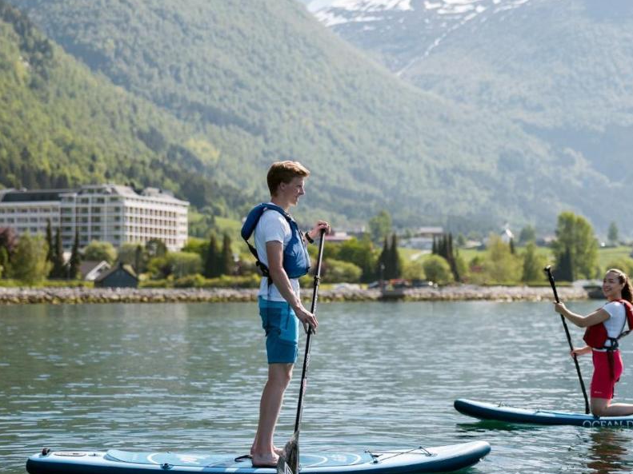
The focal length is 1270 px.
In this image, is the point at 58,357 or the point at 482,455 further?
the point at 58,357

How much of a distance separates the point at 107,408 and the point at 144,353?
26715 mm

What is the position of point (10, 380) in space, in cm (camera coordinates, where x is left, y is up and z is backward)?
(1019, -477, -4298)

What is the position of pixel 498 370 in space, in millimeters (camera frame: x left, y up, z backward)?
(-7045, -5165, -48904)

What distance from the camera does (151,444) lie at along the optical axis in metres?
25.9

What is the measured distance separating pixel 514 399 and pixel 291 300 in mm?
19703

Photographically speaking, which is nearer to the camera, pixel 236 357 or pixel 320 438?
pixel 320 438

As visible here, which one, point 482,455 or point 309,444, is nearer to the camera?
point 482,455

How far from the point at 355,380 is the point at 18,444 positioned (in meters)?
18.9

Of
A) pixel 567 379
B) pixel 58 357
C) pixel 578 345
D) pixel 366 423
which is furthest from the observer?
pixel 578 345

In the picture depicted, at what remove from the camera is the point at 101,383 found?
41.9m

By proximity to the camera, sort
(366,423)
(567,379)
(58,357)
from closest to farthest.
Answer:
(366,423), (567,379), (58,357)

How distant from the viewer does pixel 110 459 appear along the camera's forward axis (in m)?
20.4

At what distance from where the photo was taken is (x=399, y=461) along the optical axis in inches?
808

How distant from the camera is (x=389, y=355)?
5876cm

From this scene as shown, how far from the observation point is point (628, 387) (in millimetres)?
41386

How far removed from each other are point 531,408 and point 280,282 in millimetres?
16819

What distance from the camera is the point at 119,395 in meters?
37.3

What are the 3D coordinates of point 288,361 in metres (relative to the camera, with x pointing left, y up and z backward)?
(0.41, -1.86, -18.97)

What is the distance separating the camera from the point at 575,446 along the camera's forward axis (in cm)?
2435

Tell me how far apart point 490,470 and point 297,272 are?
5.58 m

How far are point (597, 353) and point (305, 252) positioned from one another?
902 centimetres

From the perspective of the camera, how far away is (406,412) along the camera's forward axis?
3238cm
